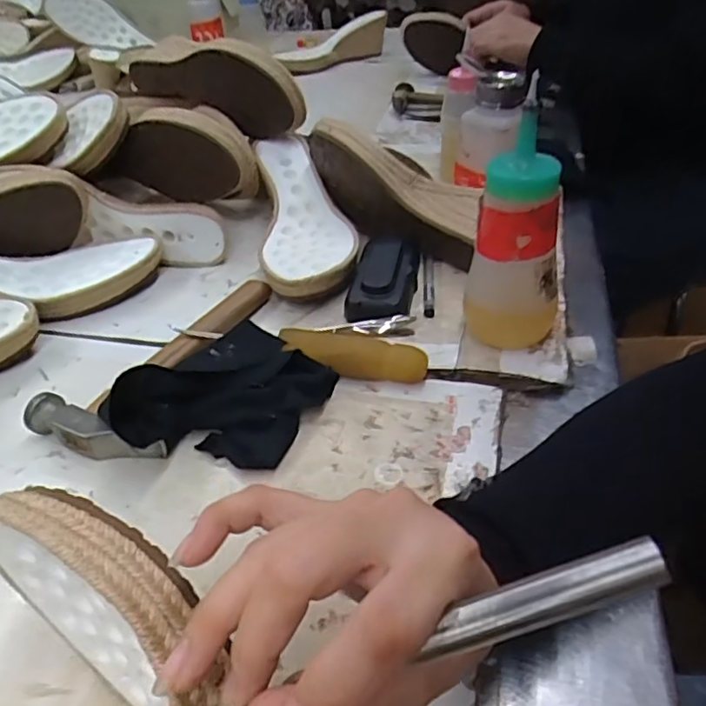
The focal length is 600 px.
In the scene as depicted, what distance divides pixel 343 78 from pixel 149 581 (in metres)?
1.073

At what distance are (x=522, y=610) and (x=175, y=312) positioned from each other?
0.401 meters

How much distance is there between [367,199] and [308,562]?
0.414 meters

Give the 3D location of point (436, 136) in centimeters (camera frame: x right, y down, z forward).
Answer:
(10.9, -28.0, 78.3)

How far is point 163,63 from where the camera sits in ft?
2.116

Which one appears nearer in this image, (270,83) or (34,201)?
(34,201)

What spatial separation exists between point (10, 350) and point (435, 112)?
649 millimetres

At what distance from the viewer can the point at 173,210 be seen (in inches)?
21.15

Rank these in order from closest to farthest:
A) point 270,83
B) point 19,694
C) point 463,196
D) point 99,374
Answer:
point 19,694 → point 99,374 → point 463,196 → point 270,83

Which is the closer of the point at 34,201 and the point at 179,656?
the point at 179,656

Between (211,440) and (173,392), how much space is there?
0.037 metres

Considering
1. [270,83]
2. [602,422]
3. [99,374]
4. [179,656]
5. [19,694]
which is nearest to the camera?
[179,656]

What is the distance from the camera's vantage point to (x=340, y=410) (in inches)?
15.44

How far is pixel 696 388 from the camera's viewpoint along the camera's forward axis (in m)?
0.340

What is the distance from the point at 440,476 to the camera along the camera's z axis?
1.134 ft

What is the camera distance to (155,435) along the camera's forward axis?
1.135ft

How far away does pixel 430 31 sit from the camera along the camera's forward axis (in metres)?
0.964

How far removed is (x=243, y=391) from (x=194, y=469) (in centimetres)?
5.6

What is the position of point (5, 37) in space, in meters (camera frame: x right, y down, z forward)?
(-0.636, -0.577, 1.104)

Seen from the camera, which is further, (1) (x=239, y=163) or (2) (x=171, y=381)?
(1) (x=239, y=163)

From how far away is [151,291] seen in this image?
52.8cm

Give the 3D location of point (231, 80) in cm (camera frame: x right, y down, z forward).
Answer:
(-11.7, -26.4, 58.4)

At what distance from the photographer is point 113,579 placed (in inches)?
8.10
